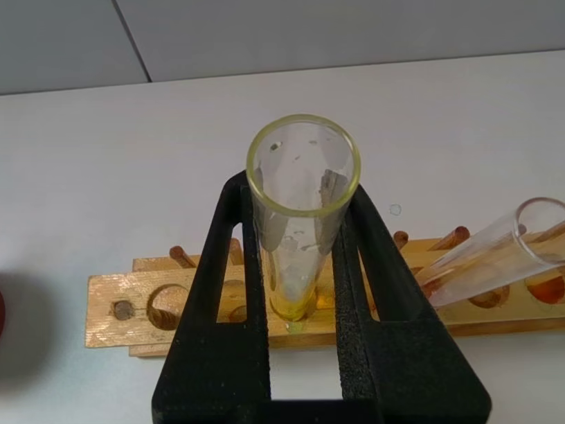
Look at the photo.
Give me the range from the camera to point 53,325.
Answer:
302 mm.
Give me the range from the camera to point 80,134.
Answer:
360 mm.
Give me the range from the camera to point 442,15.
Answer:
323 mm.
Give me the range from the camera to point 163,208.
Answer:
333 mm.
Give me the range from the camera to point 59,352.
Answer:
295 mm.
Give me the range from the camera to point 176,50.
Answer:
339 mm.
